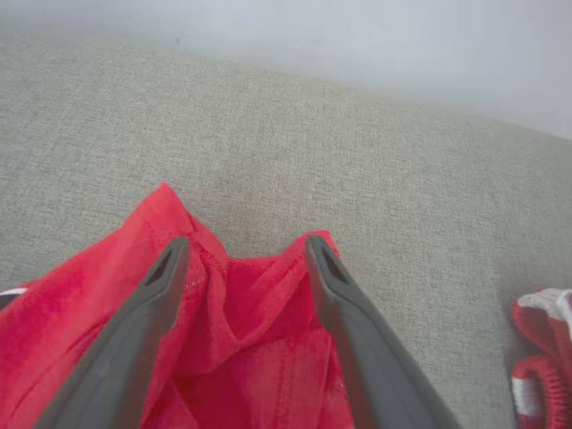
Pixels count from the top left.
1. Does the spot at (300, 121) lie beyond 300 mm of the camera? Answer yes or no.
no
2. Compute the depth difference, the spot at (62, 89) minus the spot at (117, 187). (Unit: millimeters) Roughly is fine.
It's 26 mm farther away.
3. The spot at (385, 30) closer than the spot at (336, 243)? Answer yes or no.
no
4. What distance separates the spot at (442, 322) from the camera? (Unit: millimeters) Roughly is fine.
That's 161 mm.
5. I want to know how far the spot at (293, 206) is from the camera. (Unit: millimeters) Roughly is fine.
Somewhere near 174 mm.
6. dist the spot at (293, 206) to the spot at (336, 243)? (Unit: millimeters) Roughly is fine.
33 mm or so.
